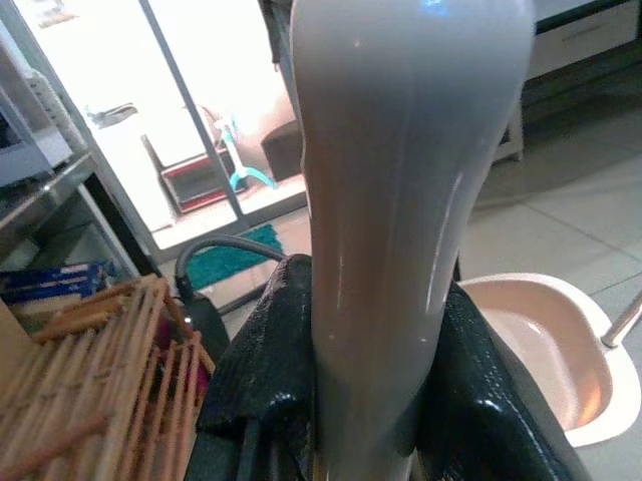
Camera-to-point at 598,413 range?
approx. 44.8 centimetres
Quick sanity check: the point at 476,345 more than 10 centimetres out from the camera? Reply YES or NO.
NO
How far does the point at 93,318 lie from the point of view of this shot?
approx. 82.1 centimetres
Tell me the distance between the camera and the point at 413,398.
approx. 6.3 centimetres
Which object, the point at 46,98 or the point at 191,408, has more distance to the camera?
the point at 46,98
